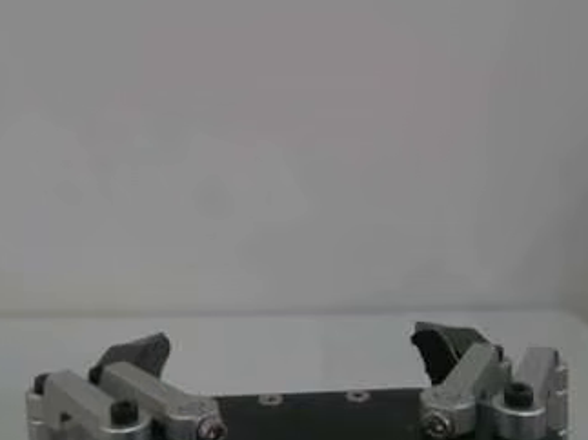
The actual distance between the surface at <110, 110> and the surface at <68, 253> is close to 14.7cm.
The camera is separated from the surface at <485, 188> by 56.3cm.
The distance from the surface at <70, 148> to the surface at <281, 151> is 19.4cm.
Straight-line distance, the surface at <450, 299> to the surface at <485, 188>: 11.3cm.
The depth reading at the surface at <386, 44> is 52.1cm.
